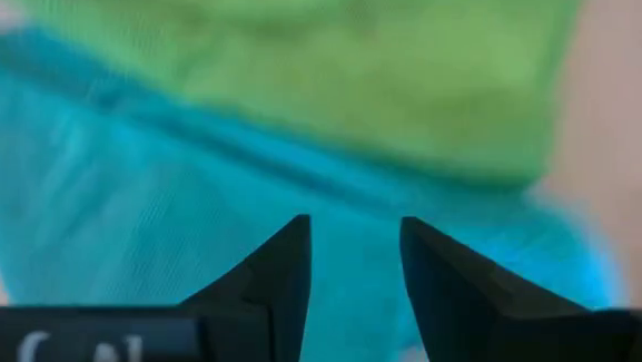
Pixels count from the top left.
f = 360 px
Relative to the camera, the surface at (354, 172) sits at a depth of 15.9 centimetres.
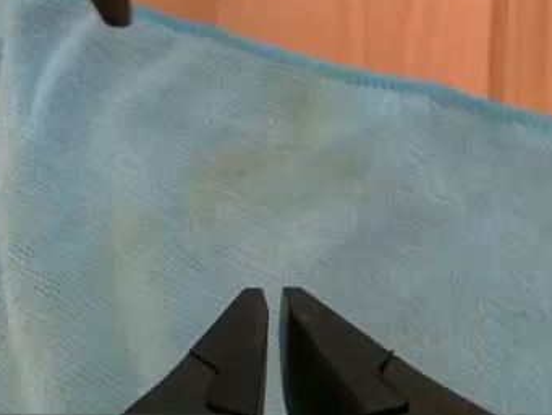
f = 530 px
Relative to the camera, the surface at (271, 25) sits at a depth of 19.3 centimetres.
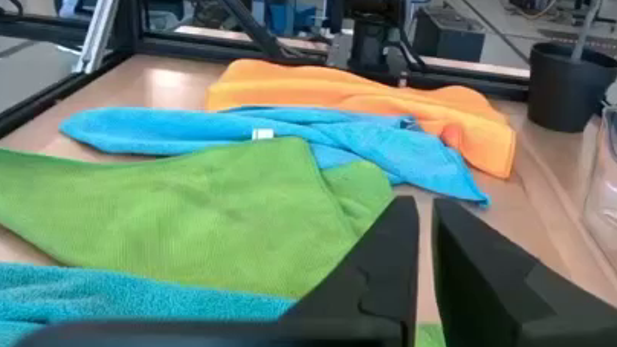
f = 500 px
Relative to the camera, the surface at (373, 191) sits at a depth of 44.6 centimetres.
